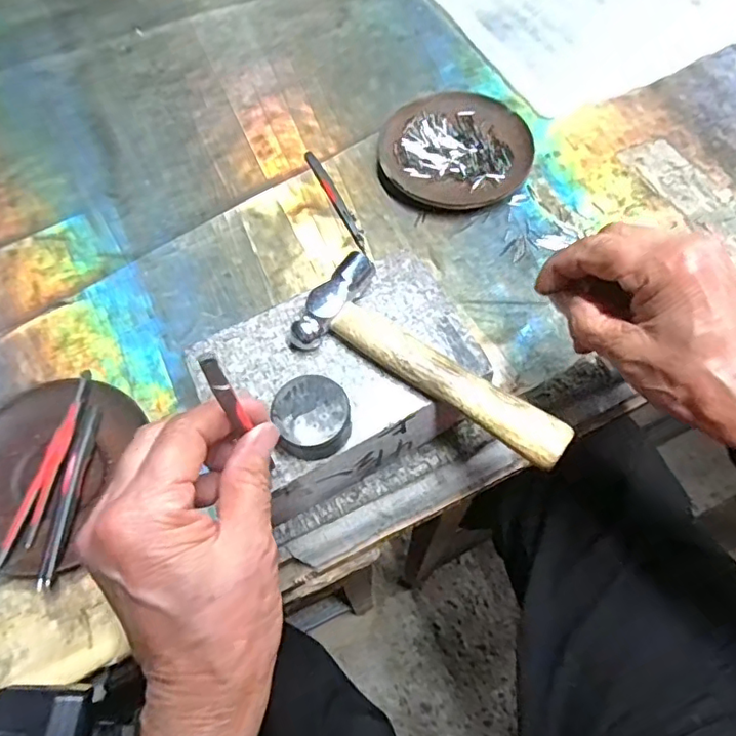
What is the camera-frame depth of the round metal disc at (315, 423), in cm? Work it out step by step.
Edges: (310, 374), (310, 461)
Physical size across the view ≈ 4.3 cm
Apparent size = 461 - 374 = 87 px
Focal length ≈ 580 px
Depth = focal length × physical size / apparent size = 580 × 4.3 / 87 = 28.7 cm
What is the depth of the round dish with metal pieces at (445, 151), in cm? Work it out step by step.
Edges: (376, 152), (535, 152)
Physical size across the view ≈ 12.3 cm
Apparent size = 535 - 376 = 159 px
Depth = focal length × physical size / apparent size = 580 × 12.3 / 159 = 44.9 cm
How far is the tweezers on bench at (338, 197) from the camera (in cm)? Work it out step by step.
Edges: (306, 151), (366, 252)
Physical size across the view ≈ 8.7 cm
Apparent size = √((366 - 306)² + (252 - 151)²) = 117 px
Depth = focal length × physical size / apparent size = 580 × 8.7 / 117 = 43.1 cm
